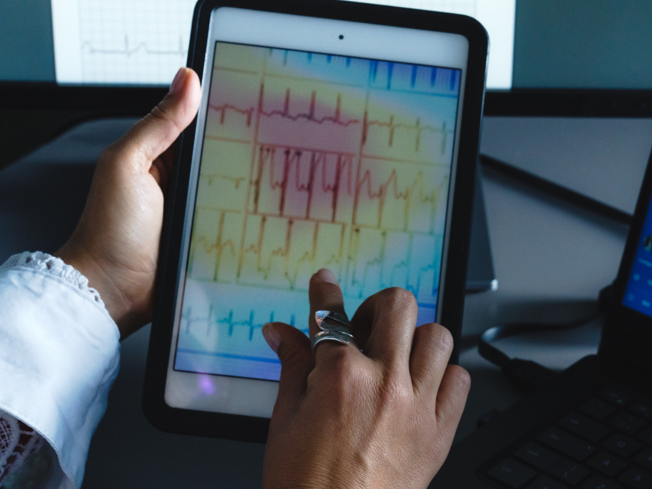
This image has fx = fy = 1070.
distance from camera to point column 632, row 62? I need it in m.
0.628 m
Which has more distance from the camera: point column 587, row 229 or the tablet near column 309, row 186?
point column 587, row 229
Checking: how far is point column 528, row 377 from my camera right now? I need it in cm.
53.5 cm
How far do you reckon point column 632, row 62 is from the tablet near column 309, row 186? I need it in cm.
22.2 cm
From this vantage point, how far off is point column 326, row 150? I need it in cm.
51.6 cm
